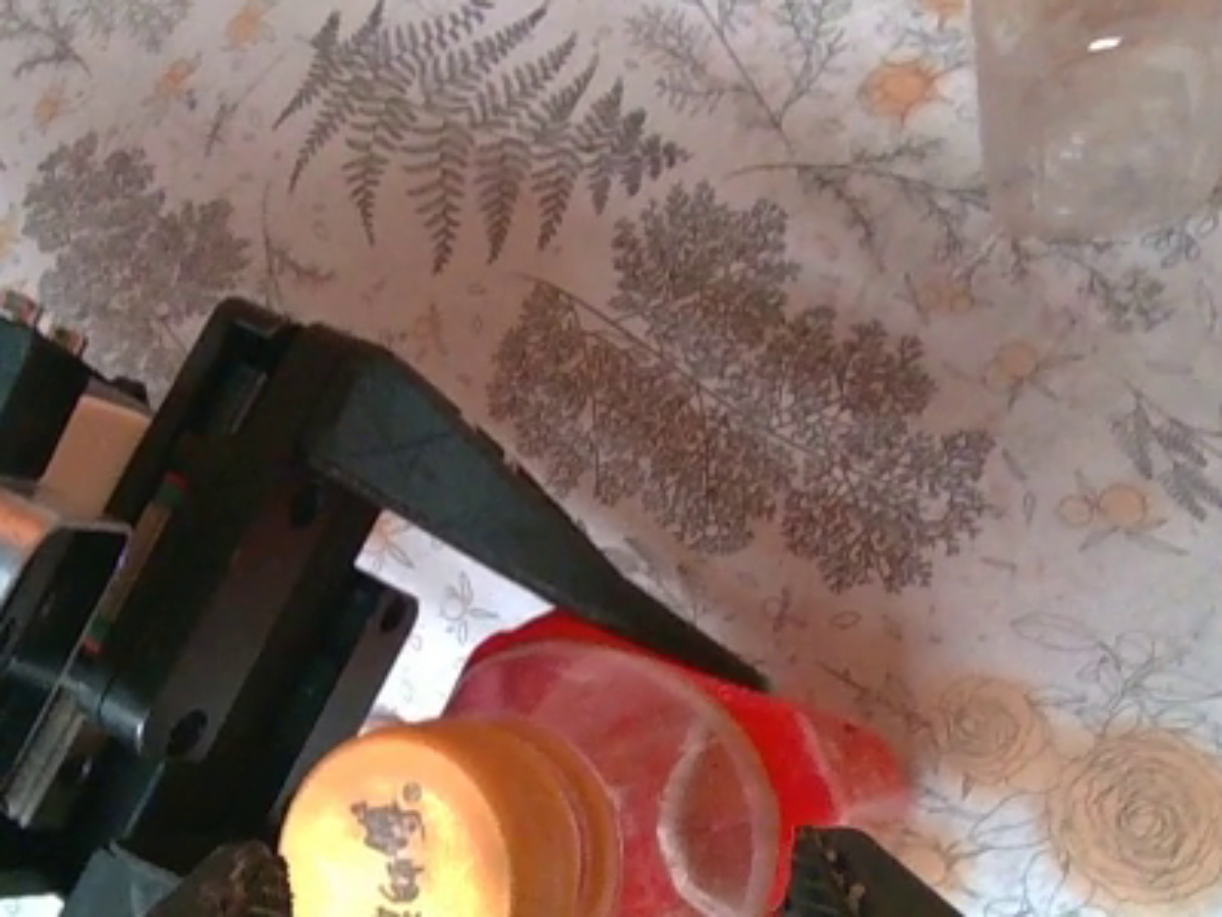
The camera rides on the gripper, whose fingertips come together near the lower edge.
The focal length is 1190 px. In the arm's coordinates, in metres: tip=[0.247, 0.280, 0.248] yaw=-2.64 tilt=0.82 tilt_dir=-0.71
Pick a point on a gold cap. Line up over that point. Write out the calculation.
Gold cap: at (453, 848)
Where the gripper would land: (707, 872)
Error right in the image ≈ -0.014 m
Error up in the image ≈ 0.003 m
Image right, in the arm's axes = (cos(yaw), sin(yaw)) = (cos(-2.64), sin(-2.64)) = (-0.877, -0.481)
Image up, in the arm's axes = (-sin(yaw), cos(yaw)) = (0.481, -0.877)
Move = error right × image right + error up × image up = -0.014 × (-0.877, -0.481) + 0.003 × (0.481, -0.877) = (0.014, 0.004) m
New position = tip + move = (0.247, 0.280) + (0.014, 0.004) = (0.261, 0.284) m
Length of the move = √(0.014² + 0.004²) = 0.015 m
Lined up before moving (within 0.02 m)? 0.015 < 0.02, so yes
